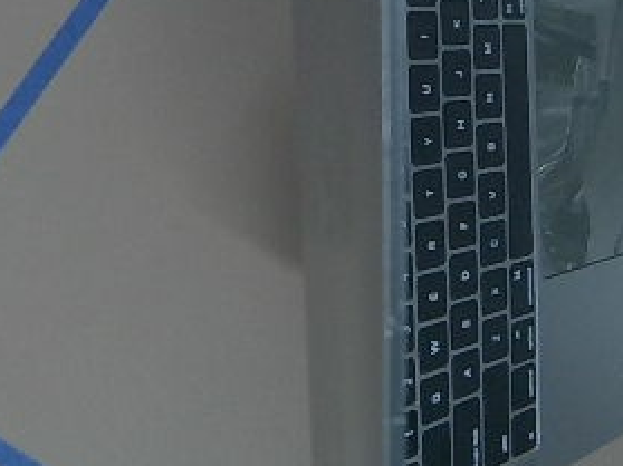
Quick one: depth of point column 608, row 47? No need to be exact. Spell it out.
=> four hundred ninety millimetres
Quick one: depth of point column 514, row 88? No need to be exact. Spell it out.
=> four hundred fifty-six millimetres
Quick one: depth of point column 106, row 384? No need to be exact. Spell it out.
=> four hundred fifty-six millimetres
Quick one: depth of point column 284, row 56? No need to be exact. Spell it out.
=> four hundred sixty-two millimetres
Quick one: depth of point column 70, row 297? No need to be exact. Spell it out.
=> four hundred fifty-one millimetres
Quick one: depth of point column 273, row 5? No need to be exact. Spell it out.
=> four hundred sixty millimetres
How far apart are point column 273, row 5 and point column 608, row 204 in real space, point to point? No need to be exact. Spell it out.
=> one hundred eighty-five millimetres
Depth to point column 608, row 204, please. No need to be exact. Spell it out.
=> four hundred ninety-five millimetres
